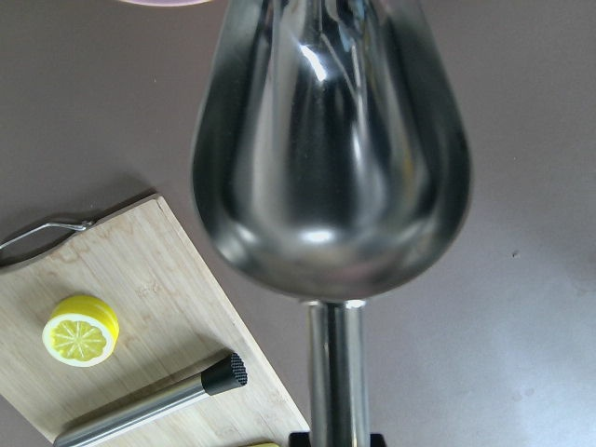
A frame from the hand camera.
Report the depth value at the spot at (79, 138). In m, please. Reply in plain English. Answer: Looks like 0.342 m.
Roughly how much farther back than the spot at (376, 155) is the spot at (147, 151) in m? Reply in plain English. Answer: Looks like 0.227 m.
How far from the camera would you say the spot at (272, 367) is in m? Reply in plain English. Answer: That's 0.444 m.
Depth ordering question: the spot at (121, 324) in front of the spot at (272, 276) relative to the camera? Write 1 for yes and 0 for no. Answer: 0
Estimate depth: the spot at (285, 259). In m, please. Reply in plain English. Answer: Somewhere near 0.121 m.
